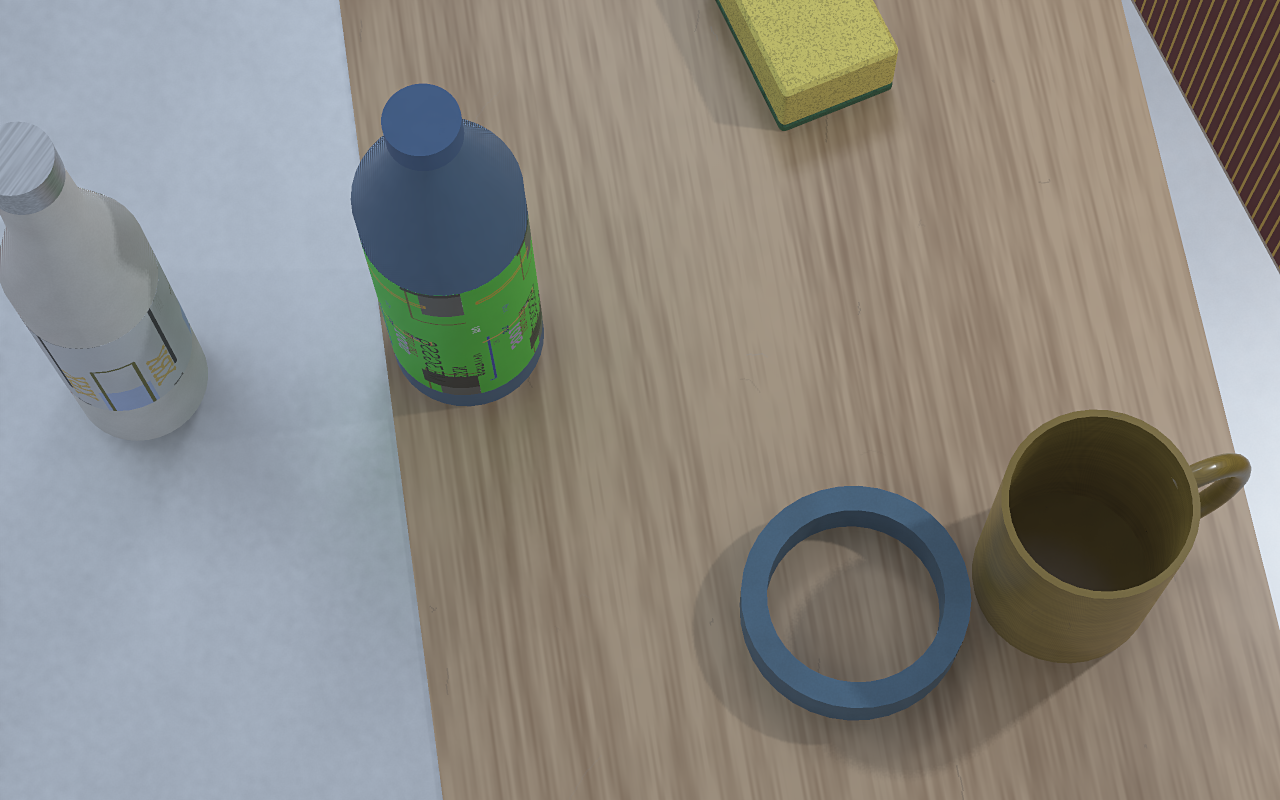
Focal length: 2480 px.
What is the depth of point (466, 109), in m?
1.167
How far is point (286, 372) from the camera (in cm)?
112.5
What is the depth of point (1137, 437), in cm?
100.7
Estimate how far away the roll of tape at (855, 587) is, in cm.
107.5
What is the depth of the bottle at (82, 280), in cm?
97.2
